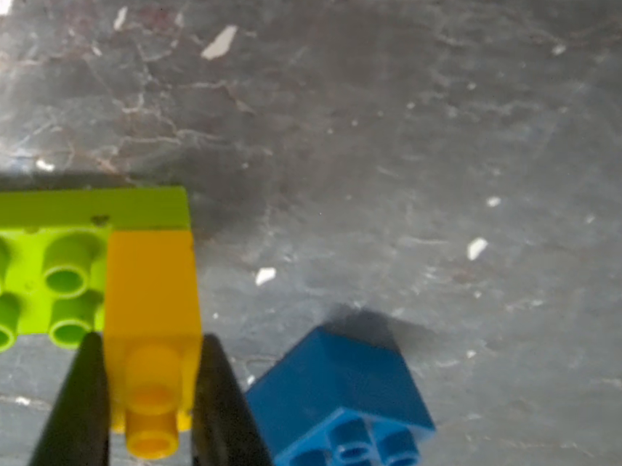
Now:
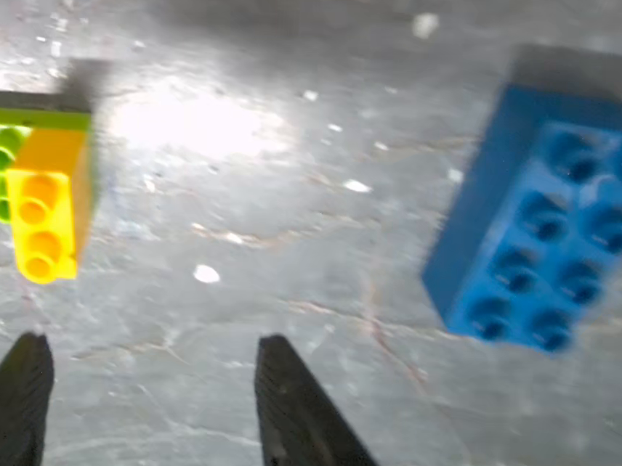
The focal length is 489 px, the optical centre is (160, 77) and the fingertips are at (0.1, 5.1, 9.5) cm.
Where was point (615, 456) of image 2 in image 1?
out of view
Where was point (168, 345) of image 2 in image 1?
out of view
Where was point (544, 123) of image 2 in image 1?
[339, 408]
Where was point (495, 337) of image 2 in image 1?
out of view
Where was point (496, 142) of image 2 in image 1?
[292, 367]
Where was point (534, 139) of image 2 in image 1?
[328, 414]
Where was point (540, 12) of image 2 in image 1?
[363, 285]
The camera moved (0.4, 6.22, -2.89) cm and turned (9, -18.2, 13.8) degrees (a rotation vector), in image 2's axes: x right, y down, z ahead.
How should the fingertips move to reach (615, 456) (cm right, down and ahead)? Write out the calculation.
Same point in image 1: out of view, so can't triangulate
Estimated depth ≈ 17.5 cm
Right of the camera ≈ 16.4 cm
Down from the camera ≈ 12.7 cm
From the fingertips = (right, down, depth) - fingertips = (16.4, 12.7, 17.5) - (0.1, 5.1, 9.5) = (16.3, 7.6, 8.0) cm
Would the fingertips close on that exact spot? no
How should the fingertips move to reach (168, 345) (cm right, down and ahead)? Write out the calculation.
Same point in image 1: out of view, so can't triangulate
Estimated depth ≈ 17.8 cm
Right of the camera ≈ 0.3 cm
Down from the camera ≈ 9.1 cm
From the fingertips = (right, down, depth) - fingertips = (0.3, 9.1, 17.8) - (0.1, 5.1, 9.5) = (0.2, 4.0, 8.3) cm
Would the fingertips close on that exact spot? no
